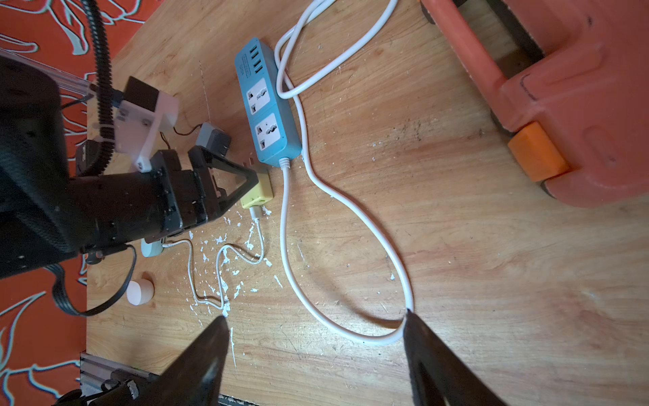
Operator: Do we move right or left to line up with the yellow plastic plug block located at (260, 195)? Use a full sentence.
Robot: Aligning the TCP with the yellow plastic plug block located at (260, 195) requires a shift to the left.
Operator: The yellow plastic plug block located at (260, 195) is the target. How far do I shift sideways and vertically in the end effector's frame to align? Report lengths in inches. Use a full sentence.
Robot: To line the gripper up with the yellow plastic plug block located at (260, 195) in its own frame, it should move 3.0 in left and 1.7 in down.
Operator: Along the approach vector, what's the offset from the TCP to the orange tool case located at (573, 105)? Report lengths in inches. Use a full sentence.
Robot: Looking down the gripper's axis, the fingertips are behind the orange tool case located at (573, 105) by 3.1 in.
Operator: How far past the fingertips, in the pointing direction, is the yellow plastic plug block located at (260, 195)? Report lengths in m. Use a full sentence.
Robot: For the fingertips to be even with the yellow plastic plug block located at (260, 195), the arm must advance 0.205 m.
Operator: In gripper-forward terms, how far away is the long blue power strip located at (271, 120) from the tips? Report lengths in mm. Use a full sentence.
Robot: Looking down the gripper's axis, the fingertips are behind the long blue power strip located at (271, 120) by 229 mm.
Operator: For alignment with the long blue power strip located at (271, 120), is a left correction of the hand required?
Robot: yes
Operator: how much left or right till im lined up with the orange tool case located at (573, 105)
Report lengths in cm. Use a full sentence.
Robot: The left-right offset of the orange tool case located at (573, 105) with respect to the end effector is 14.7 cm right.
